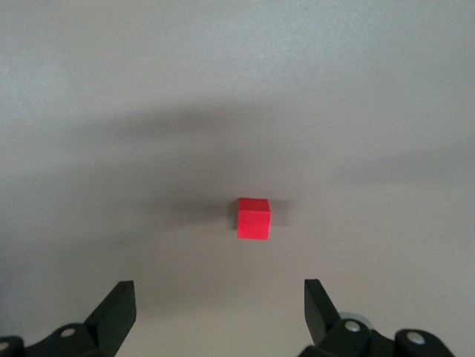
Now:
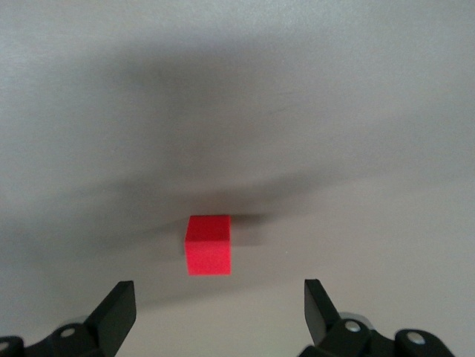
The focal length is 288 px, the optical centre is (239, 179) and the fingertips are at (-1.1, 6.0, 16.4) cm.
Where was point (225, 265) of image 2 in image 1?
[265, 231]
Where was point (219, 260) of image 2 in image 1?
[261, 227]
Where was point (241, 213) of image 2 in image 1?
[277, 199]
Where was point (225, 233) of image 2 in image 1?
[267, 208]
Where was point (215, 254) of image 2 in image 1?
[259, 222]
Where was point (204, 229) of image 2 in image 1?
[251, 204]
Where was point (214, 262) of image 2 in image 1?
[257, 229]
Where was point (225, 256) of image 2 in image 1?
[266, 225]
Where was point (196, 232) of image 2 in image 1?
[246, 205]
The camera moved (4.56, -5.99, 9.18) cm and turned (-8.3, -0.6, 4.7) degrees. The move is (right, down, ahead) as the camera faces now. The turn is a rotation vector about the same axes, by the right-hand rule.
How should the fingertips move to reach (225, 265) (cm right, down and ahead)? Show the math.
Same point in image 1: (265, 231)
Lens distortion: small
Without the rotation = (265, 231) rotated by (8.3, 0.6, -4.7) degrees = (270, 186)
Parallax in y = 186 - 265 = -79 px
Pixels from centre = 186 - 179 = 7 px
Depth = (focal length · move down - pixels from centre · move ahead) / parallax = (288 · (-5.99) - 7 · 9.18) / (-79) = (-1725.12 - 64.26) / (-79) = -1789.38 / (-79) = 22.7 cm
Right of the camera = (x - centre x) · depth / focal length = (225 - 239) · 22.7 / 288 = -1.1 cm
Down from the camera = (y - centre y) · depth / focal length = (265 - 179) · 22.7 / 288 = 6.8 cm
From the fingertips = (right, down, depth) - fingertips = (-1.1, 6.8, 22.7) - (-1.1, 6.0, 16.4) = (0.0, 0.8, 6.3) cm
Between the fingers? no
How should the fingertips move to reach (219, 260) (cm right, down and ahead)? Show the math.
Same point in image 1: (261, 227)
Lens distortion: small
Without the rotation = (261, 227) rotated by (8.3, 0.6, -4.7) degrees = (266, 183)
Parallax in y = 183 - 260 = -77 px
Pixels from centre = 183 - 179 = 4 px
Depth = (focal length · move down - pixels from centre · move ahead) / parallax = (288 · (-5.99) - 4 · 9.18) / (-77) = (-1725.12 - 36.72) / (-77) = -1761.84 / (-77) = 22.9 cm
Right of the camera = (x - centre x) · depth / focal length = (219 - 239) · 22.9 / 288 = -1.6 cm
Down from the camera = (y - centre y) · depth / focal length = (260 - 179) · 22.9 / 288 = 6.4 cm
From the fingertips = (right, down, depth) - fingertips = (-1.6, 6.4, 22.9) - (-1.1, 6.0, 16.4) = (-0.5, 0.4, 6.5) cm
Between the fingers? no
